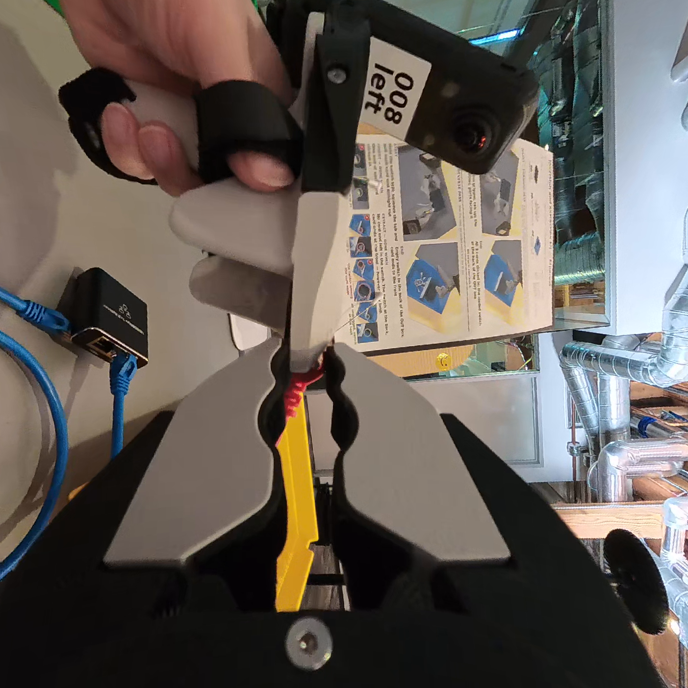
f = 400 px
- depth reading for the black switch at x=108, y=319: 9.9 inches
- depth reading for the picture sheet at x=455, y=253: 22.7 inches
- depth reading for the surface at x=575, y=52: 138.2 inches
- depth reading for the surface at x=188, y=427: 3.4 inches
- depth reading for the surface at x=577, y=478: 162.0 inches
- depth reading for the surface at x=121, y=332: 10.2 inches
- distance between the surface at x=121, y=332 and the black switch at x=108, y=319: 0.5 inches
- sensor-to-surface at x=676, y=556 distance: 101.4 inches
